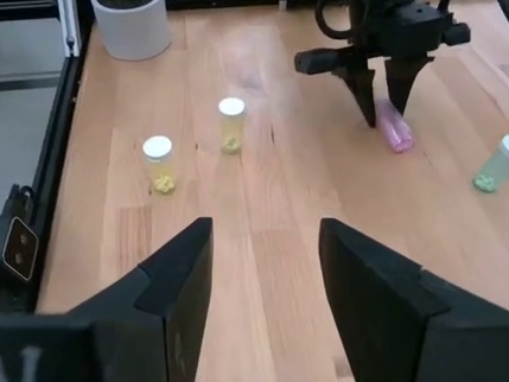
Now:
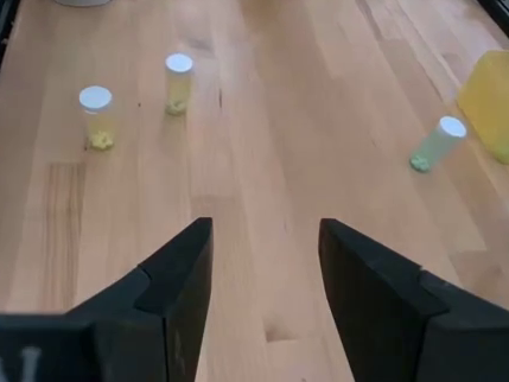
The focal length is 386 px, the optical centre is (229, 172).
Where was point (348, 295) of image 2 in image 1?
on the gripper
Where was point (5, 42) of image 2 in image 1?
[74, 100]
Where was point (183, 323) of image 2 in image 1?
on the gripper
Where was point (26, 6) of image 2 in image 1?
[90, 65]
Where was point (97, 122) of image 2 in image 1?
[160, 168]
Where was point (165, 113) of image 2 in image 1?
[221, 153]
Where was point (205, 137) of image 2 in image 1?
[261, 173]
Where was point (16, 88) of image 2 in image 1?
[86, 141]
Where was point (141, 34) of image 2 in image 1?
[193, 80]
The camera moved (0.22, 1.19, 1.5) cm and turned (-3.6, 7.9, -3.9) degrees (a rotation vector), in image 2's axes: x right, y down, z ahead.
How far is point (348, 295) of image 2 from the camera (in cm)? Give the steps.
In image 1: it moves with the camera, so can't triangulate
Depth by eye ≈ 8.4 cm
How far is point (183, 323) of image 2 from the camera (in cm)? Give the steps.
In image 1: it moves with the camera, so can't triangulate
Depth by eye ≈ 7.3 cm
